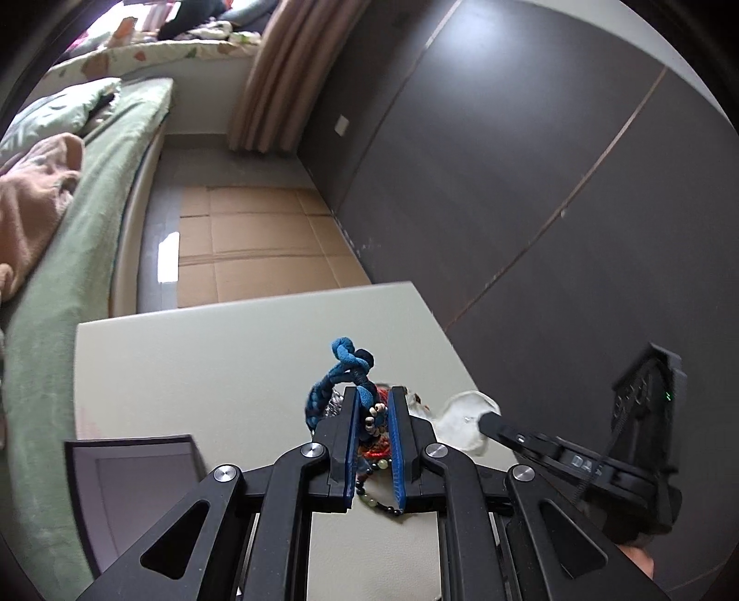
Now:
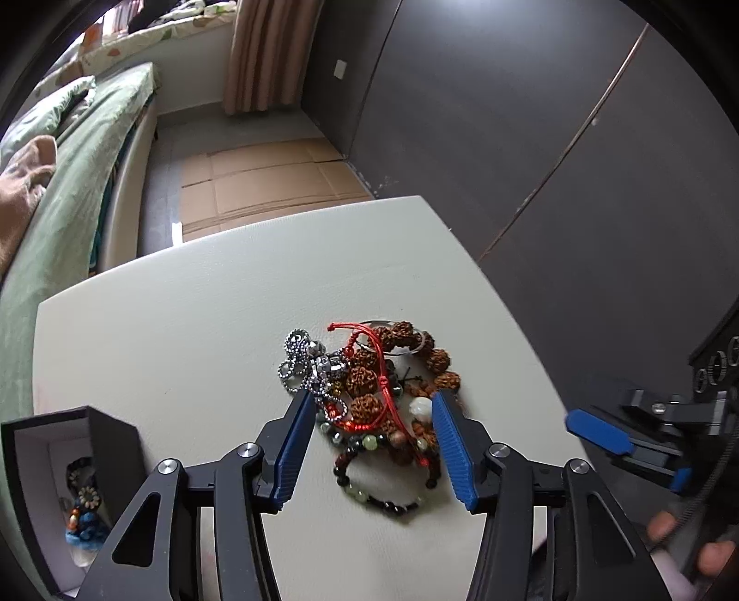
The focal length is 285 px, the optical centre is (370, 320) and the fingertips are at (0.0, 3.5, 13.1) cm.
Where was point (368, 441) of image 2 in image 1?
[381, 463]
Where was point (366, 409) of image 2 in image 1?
[380, 443]
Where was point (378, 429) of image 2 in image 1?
[387, 455]
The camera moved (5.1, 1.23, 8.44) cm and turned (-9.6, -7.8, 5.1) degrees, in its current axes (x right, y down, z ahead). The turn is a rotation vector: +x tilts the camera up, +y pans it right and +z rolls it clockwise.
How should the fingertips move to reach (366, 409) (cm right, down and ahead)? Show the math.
In image 1: (380, 443)
Lens distortion: small
With the camera's turn undone = (380, 443) rotated by (9.6, 7.8, -5.1) degrees = (426, 388)
Disparity in x = 426 - 366 = 60 px
Pixels from centre = 426 - 370 = 56 px
Depth = (focal length · move right - pixels from centre · move ahead) / disparity = (285 · 5.1 - 56 · 8.44) / 60 = (1453.5 - 472.64) / 60 = 980.86 / 60 = 16.3 cm
Right of the camera ≈ -0.3 cm
Down from the camera ≈ 5.3 cm
Offset = (right, down, depth) - fingertips = (-0.3, 5.3, 16.3) - (0.0, 3.5, 13.1) = (-0.3, 1.8, 3.2) cm
If I closed now, would that point be between the fingertips? no
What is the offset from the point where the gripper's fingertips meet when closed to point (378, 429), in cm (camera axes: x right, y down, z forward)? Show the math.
In image 1: (387, 455)
Lens distortion: small
With the camera's turn undone = (387, 455) rotated by (9.6, 7.8, -5.1) degrees = (434, 399)
Disparity in x = 434 - 378 = 56 px
Pixels from centre = 434 - 370 = 64 px
Depth = (focal length · move right - pixels from centre · move ahead) / disparity = (285 · 5.1 - 64 · 8.44) / 56 = (1453.5 - 540.16) / 56 = 913.34 / 56 = 16.3 cm
Right of the camera ≈ 0.4 cm
Down from the camera ≈ 6.5 cm
Offset = (right, down, depth) - fingertips = (0.4, 6.5, 16.3) - (0.0, 3.5, 13.1) = (0.4, 3.0, 3.2) cm
If I closed now, would that point be between the fingertips? no
